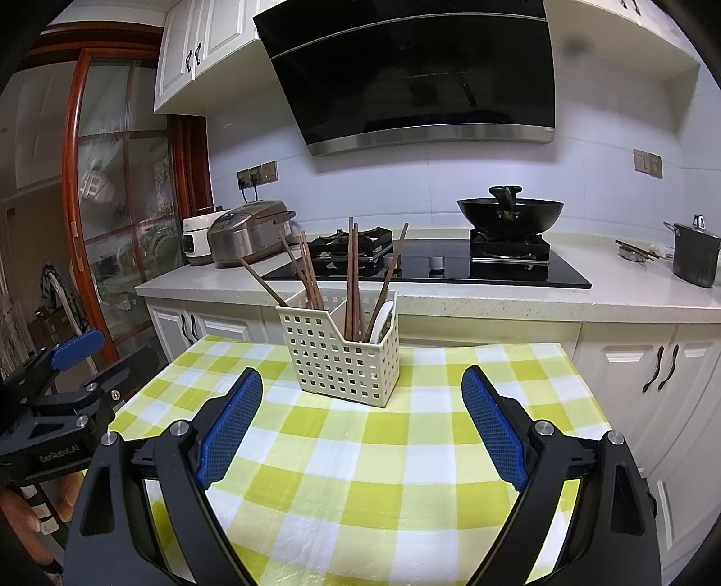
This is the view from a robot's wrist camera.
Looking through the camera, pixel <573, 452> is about 0.060 m away.
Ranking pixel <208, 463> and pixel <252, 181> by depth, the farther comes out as pixel <252, 181>.
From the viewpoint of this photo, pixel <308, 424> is 0.350 m away.
